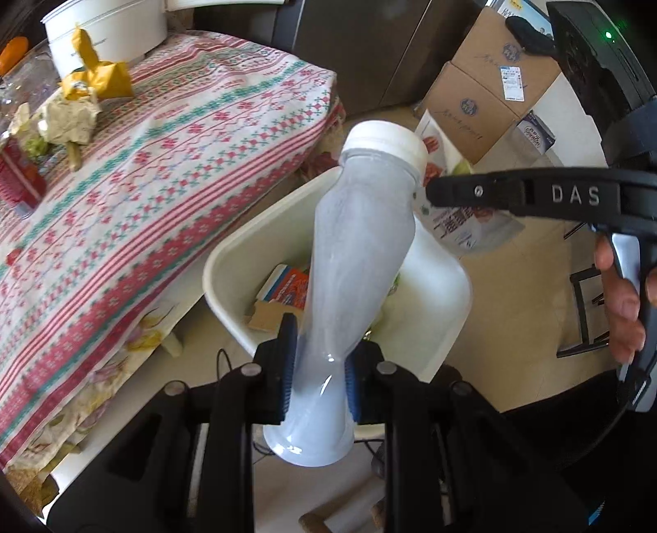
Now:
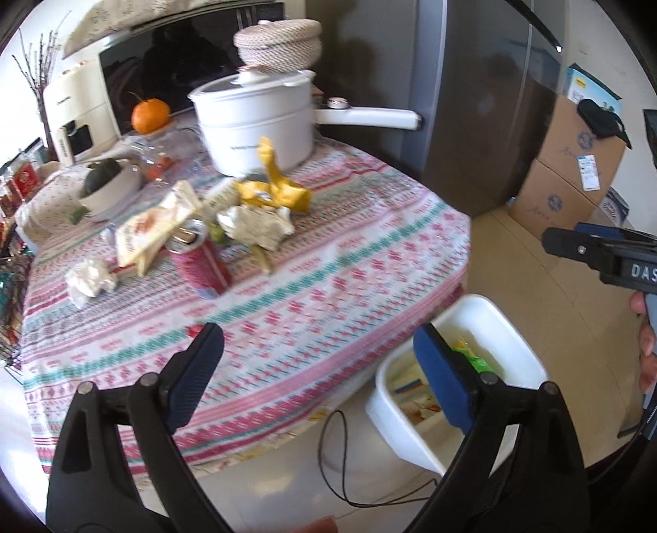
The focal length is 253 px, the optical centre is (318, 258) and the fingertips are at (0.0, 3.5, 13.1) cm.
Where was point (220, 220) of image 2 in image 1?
[39, 127]
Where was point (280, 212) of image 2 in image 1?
[92, 97]
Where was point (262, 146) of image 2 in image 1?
[74, 32]
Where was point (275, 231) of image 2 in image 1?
[85, 119]
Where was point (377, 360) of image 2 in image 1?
[192, 254]
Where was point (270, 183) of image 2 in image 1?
[86, 70]
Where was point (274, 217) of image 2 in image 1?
[85, 104]
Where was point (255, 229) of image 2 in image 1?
[66, 123]
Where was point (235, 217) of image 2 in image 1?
[47, 116]
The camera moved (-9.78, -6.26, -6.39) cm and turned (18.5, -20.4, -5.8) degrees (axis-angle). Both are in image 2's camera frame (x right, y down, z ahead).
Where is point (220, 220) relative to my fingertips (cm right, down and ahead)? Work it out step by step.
In image 1: (39, 127)
Lens distortion: too large to triangulate
Estimated depth ≈ 30.7 cm
Right of the camera ≈ -12.6 cm
Down from the camera ≈ -4.9 cm
Offset = (right, down, depth) - fingertips = (-12.6, -4.9, 30.7) - (0.0, 3.5, 13.1) = (-12.6, -8.4, 17.6) cm
Between the fingers? no
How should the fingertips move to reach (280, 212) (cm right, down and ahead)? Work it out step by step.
In image 1: (92, 97)
Lens distortion: too large to triangulate
Estimated depth ≈ 31.0 cm
Right of the camera = (x - centre x) · depth / focal length = (280 - 318) · 31.0 / 253 = -4.7 cm
Down from the camera = (y - centre y) · depth / focal length = (212 - 258) · 31.0 / 253 = -5.6 cm
Offset = (right, down, depth) - fingertips = (-4.7, -5.6, 31.0) - (0.0, 3.5, 13.1) = (-4.7, -9.1, 17.9) cm
Between the fingers? no
